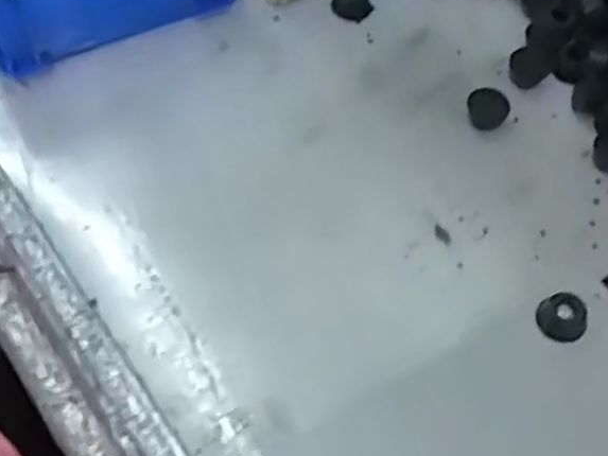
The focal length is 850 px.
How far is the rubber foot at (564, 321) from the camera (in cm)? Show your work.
Edge pixels: (535, 317), (587, 317)
Real span ~ 2.7 cm
Span in pixels = 587 - 535 = 52 px
Depth = focal length * real span / span in pixels = 850 * 2.7 / 52 = 44.1 cm
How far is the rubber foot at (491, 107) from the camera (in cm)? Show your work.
Edge pixels: (487, 87), (487, 132)
Real span ~ 2.7 cm
Span in pixels = 132 - 87 = 45 px
Depth = focal length * real span / span in pixels = 850 * 2.7 / 45 = 51.0 cm
